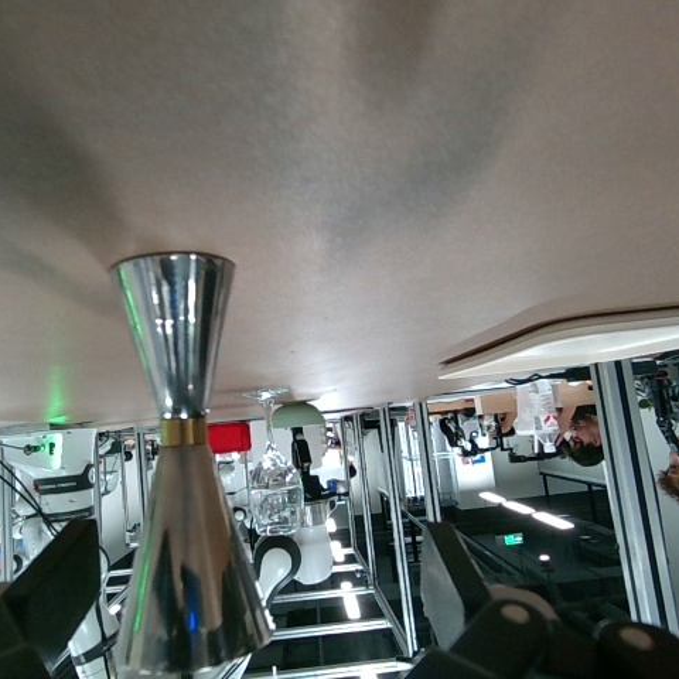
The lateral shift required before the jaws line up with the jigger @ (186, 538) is 2 centimetres to the left.
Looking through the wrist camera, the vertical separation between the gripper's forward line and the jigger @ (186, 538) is 1 centimetre up.
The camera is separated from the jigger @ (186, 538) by 15 centimetres.
